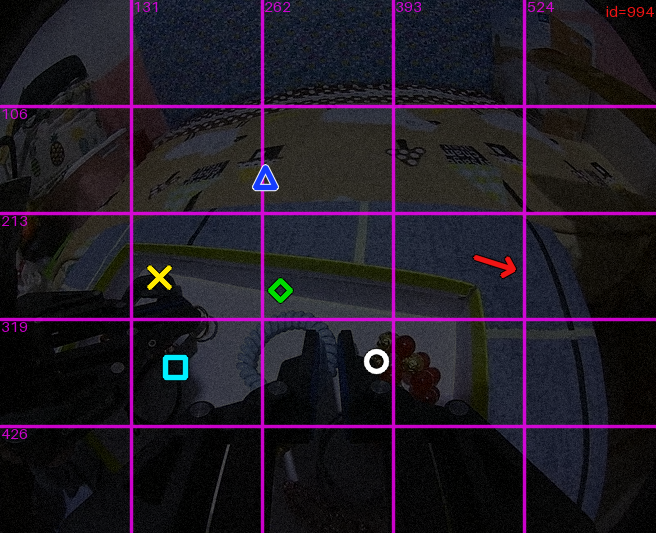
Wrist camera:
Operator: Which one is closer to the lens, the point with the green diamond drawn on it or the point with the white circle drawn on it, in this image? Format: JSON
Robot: {"result": "point with the white circle drawn on it"}
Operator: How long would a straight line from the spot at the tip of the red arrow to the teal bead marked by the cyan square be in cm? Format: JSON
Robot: {"result_cm": 23.5}
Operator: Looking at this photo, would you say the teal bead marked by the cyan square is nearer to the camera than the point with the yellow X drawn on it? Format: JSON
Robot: {"result": true}
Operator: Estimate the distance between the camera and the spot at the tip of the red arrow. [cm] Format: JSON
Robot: {"result_cm": 14.4}
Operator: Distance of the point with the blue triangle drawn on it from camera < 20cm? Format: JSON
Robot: {"result": false}
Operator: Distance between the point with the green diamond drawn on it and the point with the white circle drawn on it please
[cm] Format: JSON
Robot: {"result_cm": 7.7}
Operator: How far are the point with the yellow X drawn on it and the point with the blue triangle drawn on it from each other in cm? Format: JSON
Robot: {"result_cm": 30.7}
